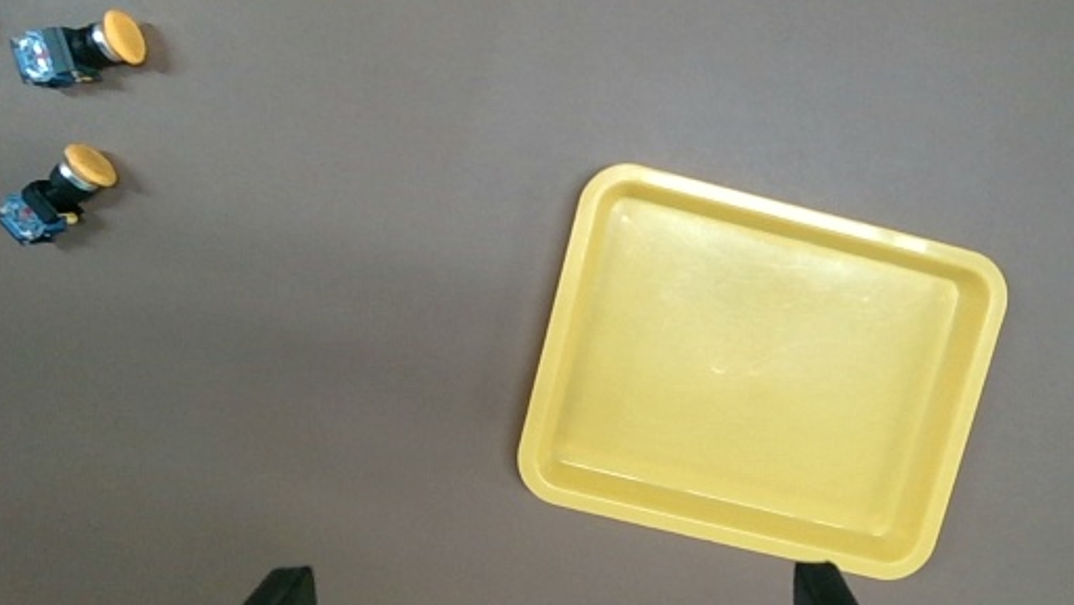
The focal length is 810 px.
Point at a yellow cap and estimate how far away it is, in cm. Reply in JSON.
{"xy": [86, 160], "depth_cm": 58.1}
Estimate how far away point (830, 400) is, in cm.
64.2
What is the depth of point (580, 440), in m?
0.639
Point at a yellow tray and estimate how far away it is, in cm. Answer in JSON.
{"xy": [761, 375], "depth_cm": 63.8}
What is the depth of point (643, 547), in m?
0.648
